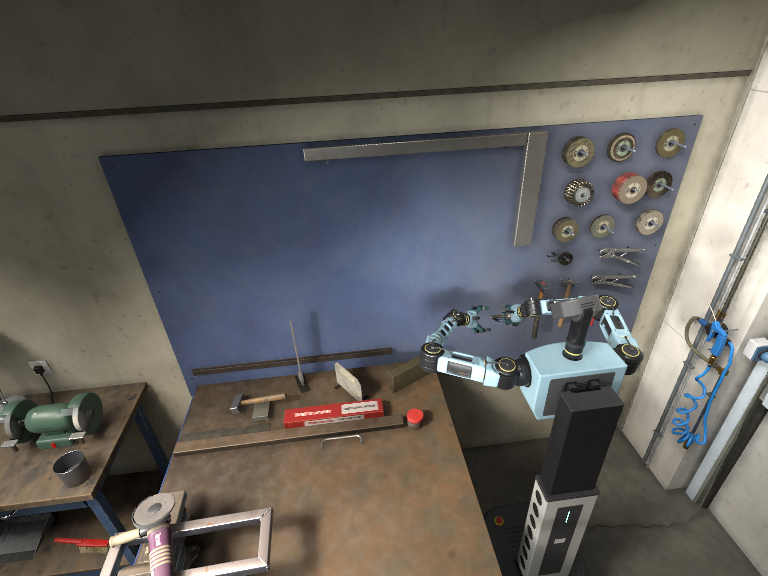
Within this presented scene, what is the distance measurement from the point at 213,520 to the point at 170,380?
1.055m

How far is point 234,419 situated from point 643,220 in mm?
2204

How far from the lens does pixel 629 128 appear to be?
6.101ft

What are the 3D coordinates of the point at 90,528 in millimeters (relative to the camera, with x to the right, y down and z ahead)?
(-1568, 1285, 2286)

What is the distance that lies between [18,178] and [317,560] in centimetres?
186.2

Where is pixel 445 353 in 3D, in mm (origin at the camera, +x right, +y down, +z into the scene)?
(232, 247, 1617)

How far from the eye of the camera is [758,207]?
1.822m

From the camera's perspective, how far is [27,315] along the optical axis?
200.5 cm

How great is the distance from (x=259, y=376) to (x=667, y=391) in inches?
92.04

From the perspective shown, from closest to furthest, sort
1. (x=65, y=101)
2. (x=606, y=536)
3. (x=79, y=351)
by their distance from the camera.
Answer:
1. (x=65, y=101)
2. (x=79, y=351)
3. (x=606, y=536)

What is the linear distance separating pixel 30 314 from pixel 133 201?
2.686 ft

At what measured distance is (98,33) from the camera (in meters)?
1.462

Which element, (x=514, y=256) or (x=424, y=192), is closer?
(x=424, y=192)

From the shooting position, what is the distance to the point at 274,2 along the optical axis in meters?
1.475

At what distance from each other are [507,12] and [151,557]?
219.6 cm

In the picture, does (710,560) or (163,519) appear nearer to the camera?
(163,519)

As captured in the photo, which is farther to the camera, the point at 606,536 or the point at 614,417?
the point at 606,536

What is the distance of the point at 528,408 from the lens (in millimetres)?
2772

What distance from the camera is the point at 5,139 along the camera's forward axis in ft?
5.299

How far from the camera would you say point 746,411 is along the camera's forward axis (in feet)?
6.711

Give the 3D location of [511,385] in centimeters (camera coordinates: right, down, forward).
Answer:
(46.4, 35.5, 155.8)

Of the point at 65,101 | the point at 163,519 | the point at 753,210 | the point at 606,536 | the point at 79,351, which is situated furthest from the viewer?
the point at 606,536

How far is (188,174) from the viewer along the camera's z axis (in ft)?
5.712
